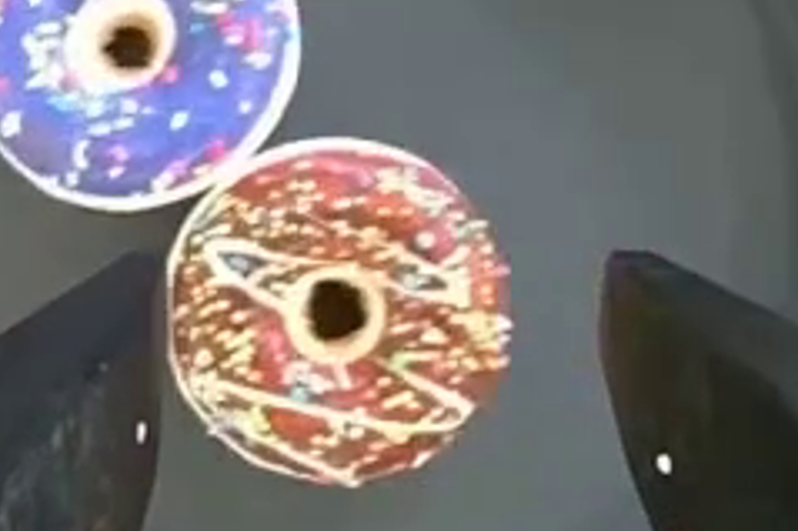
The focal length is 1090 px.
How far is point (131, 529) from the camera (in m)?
0.090
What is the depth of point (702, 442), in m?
0.083
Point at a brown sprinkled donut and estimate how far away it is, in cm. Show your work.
Position in the image: (335, 268)
Opposite edges: (338, 141), (338, 485)
Apparent size = 485 − 141 = 344 px
Actual size ≈ 4.7 cm
Depth = focal length × actual size ÷ apparent size = 1090 × 4.7 ÷ 344 = 14.9 cm
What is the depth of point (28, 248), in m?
0.161
